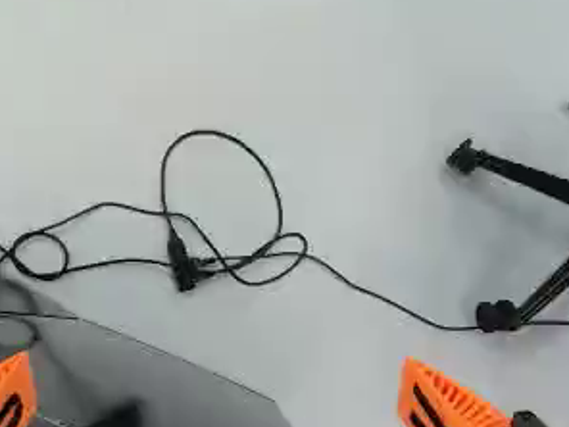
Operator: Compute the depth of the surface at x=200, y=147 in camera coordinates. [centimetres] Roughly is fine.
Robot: The depth is 112 centimetres.
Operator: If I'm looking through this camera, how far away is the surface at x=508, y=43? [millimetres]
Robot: 1304 millimetres or so.
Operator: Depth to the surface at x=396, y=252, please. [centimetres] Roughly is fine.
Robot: Approximately 112 centimetres.
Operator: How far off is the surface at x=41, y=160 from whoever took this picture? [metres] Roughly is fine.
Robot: The surface at x=41, y=160 sits about 1.06 metres away.
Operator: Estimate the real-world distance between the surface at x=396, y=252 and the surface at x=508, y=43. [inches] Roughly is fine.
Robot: Roughly 24 inches.
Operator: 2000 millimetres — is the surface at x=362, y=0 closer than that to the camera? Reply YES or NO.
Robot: YES
